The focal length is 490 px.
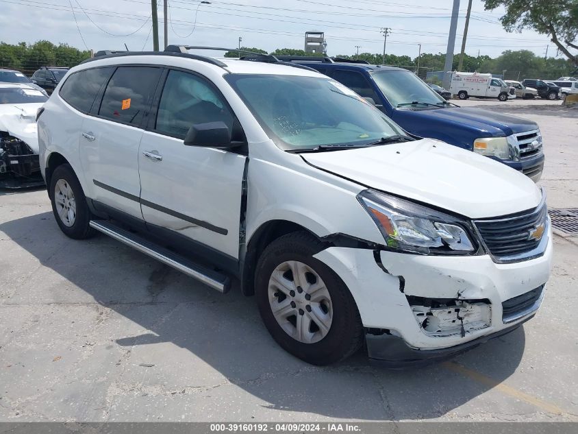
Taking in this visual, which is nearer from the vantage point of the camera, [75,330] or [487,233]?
[487,233]

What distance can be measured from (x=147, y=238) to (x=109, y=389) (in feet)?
6.07

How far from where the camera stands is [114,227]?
15.2 feet

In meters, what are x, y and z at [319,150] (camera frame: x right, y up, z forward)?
(0.21, 0.45, 3.33)

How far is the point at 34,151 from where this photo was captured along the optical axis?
7.18m

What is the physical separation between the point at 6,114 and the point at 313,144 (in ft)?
20.4

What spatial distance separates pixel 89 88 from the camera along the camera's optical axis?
4.98 m

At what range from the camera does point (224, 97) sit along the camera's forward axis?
11.7 ft

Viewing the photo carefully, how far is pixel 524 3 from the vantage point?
109ft

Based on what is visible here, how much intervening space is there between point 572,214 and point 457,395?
16.1 feet

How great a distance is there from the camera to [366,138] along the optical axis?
3.83 meters

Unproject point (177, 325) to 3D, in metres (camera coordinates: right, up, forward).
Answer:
(-0.84, -0.81, 3.68)

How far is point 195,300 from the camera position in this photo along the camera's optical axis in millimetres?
4093

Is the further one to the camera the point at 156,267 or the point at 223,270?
the point at 156,267

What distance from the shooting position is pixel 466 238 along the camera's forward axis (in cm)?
272

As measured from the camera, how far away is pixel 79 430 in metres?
2.59

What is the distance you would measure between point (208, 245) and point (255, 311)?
675 millimetres

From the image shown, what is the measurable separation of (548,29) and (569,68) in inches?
1802

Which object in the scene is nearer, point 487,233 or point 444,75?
point 487,233

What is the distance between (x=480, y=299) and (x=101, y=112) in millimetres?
3764

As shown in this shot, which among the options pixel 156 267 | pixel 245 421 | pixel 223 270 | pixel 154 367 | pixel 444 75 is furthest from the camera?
pixel 444 75

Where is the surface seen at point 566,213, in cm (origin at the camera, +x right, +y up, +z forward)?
(384, 5, 678)

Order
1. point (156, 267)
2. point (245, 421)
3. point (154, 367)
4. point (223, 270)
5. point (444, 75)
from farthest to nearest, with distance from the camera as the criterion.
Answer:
point (444, 75) → point (156, 267) → point (223, 270) → point (154, 367) → point (245, 421)
